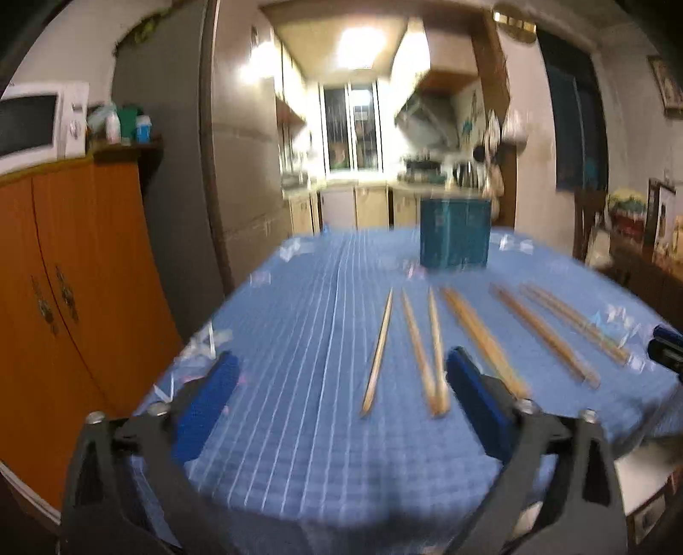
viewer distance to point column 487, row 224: 43 centimetres
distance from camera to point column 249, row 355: 28 centimetres
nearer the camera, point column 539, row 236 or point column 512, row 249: point column 512, row 249
